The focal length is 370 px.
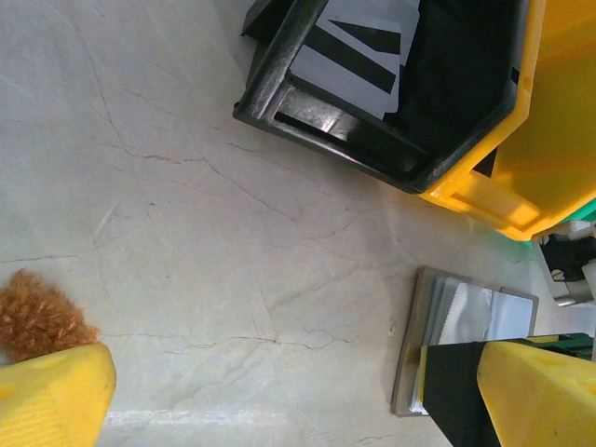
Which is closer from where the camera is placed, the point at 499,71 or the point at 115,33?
the point at 115,33

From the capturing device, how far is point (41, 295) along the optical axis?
0.441 ft

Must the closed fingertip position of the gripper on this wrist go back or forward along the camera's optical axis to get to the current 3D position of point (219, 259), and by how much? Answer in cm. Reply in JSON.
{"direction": "forward", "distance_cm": 9.2}

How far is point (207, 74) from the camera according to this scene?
0.181 metres

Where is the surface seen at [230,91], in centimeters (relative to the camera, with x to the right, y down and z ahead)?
(-3.2, -6.8, 18.7)

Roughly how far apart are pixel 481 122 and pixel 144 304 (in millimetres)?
186

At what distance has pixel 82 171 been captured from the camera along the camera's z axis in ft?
0.504

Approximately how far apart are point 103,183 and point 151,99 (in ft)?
0.147

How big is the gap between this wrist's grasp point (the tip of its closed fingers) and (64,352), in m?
0.054

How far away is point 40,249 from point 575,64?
1.157ft

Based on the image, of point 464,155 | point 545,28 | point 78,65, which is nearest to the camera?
point 78,65

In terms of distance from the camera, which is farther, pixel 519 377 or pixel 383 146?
pixel 383 146

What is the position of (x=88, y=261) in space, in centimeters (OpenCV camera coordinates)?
(-8.7, 1.6, 15.5)

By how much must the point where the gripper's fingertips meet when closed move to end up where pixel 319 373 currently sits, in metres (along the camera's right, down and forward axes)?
(0.015, 0.053, 0.122)

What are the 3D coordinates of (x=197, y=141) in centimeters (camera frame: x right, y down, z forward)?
(-4.6, -4.1, 17.9)

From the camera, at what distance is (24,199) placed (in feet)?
0.471

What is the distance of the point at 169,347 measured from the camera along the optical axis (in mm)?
172

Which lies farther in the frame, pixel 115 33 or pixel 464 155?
pixel 464 155

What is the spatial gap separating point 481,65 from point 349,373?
0.629 ft

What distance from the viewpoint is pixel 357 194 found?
9.03 inches

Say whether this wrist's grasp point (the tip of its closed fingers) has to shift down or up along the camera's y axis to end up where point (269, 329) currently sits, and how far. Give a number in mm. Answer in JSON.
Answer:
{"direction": "down", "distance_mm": 22}

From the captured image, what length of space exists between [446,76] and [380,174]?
0.072 metres

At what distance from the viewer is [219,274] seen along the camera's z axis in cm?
18.4

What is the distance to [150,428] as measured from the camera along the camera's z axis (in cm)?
16.7

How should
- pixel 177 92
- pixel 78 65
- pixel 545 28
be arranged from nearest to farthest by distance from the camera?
pixel 78 65 → pixel 177 92 → pixel 545 28

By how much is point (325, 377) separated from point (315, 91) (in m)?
0.160

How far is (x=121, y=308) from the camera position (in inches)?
6.35
